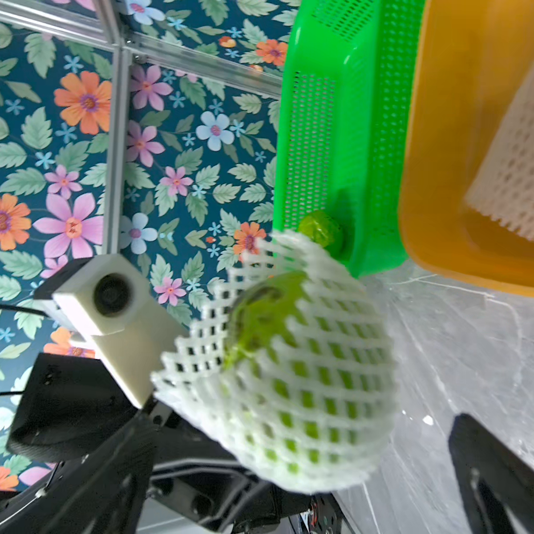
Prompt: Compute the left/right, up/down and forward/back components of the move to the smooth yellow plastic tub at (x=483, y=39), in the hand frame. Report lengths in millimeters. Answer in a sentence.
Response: 162 mm to the right, 132 mm up and 252 mm forward to get there.

